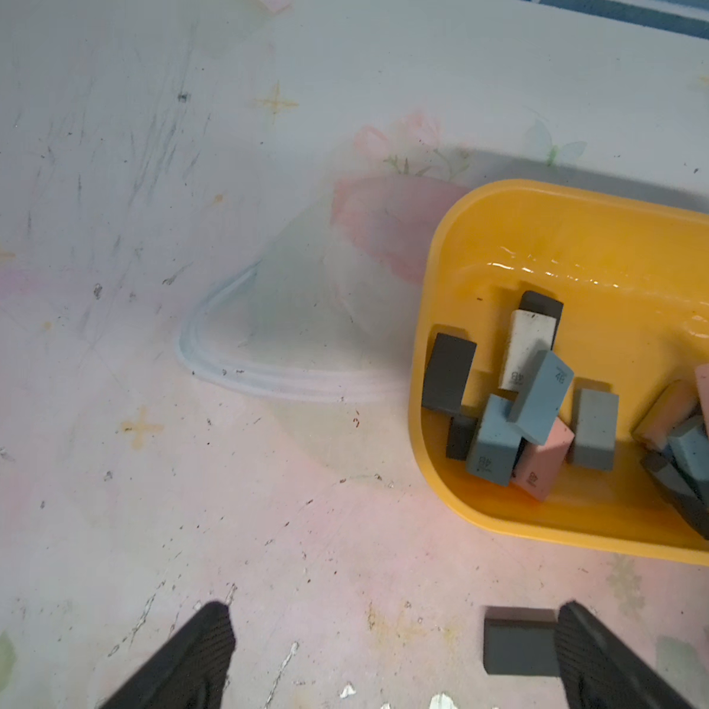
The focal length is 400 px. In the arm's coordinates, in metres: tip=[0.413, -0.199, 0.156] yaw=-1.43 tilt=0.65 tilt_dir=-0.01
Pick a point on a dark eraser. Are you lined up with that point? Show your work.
Dark eraser: pixel (516, 643)
Spot straight below the gripper: (371, 506)
Gap right in the picture ≈ 0.081 m
Gap up in the picture ≈ -0.069 m
Picture right, in the arm's axes = (cos(yaw), sin(yaw)) = (cos(-1.43), sin(-1.43)) = (0.140, -0.990)
Picture up, in the arm's axes = (-sin(yaw), cos(yaw)) = (0.990, 0.140)
Move = gap right × picture right + gap up × picture up = 0.081 × (0.140, -0.990) + (-0.069) × (0.990, 0.140) = (-0.057, -0.090) m
Target = tip + move = (0.413, -0.199) + (-0.057, -0.090) = (0.356, -0.289) m
Distance to move = √((-0.057)² + (-0.090)²) = 0.107 m
Lined up (within 0.02 m)? 0.107 ≥ 0.02, so no
